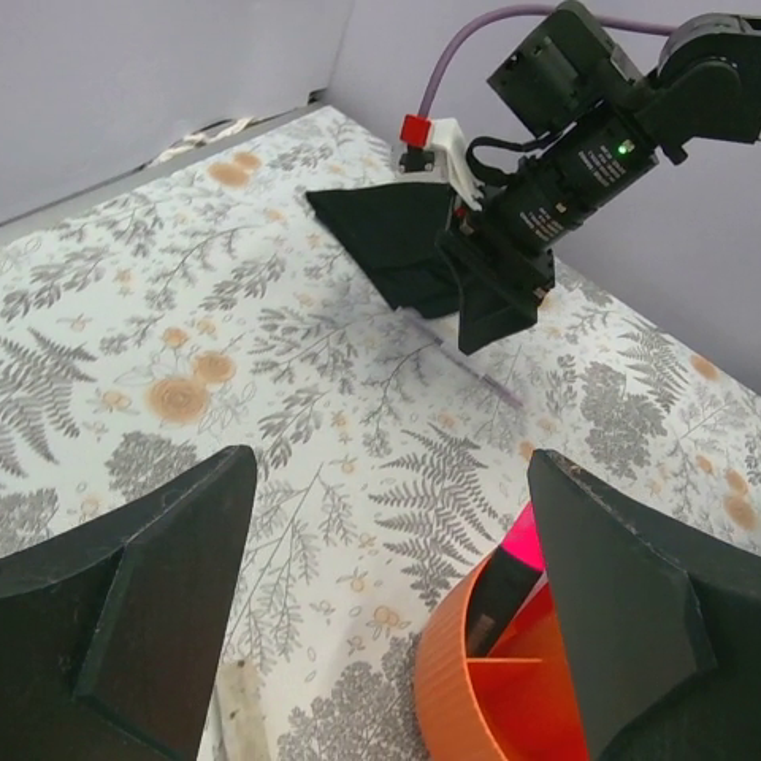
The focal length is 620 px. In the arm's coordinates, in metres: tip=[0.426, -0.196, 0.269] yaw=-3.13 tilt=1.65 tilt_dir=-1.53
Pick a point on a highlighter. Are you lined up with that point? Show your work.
Highlighter: at (512, 571)
Spot straight below the gripper: (215, 738)
Error right in the picture ~ 0.124 m
Error up in the picture ~ 0.068 m
Picture right, in the arm's axes = (cos(yaw), sin(yaw)) = (cos(-3.13), sin(-3.13)) = (-1.000, -0.012)
Picture up, in the arm's axes = (-sin(yaw), cos(yaw)) = (0.012, -1.000)
Move = error right * picture right + error up * picture up = 0.124 * (-1.000, -0.012) + 0.068 * (0.012, -1.000) = (-0.123, -0.069) m
Goal = tip + move = (0.426, -0.196) + (-0.123, -0.069) = (0.303, -0.265) m
Length of the move = sqrt((-0.123)**2 + (-0.069)**2) = 0.141 m
Lined up (within 0.02 m)? 0.141 >= 0.02, so no
